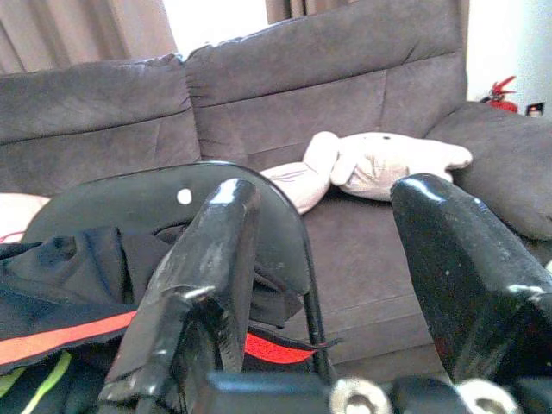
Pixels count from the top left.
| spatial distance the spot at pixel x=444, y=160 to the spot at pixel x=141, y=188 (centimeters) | 67.3 |
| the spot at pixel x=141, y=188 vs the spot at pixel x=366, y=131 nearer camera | spot at pixel x=141, y=188 |
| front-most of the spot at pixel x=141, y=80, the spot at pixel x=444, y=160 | spot at pixel x=444, y=160 |
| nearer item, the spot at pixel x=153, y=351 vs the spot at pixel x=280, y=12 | spot at pixel x=153, y=351 |
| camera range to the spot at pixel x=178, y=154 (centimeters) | 110.8 |
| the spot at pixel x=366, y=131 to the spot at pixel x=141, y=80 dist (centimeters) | 72.9 |
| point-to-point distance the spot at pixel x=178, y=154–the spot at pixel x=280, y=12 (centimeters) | 65.7 |
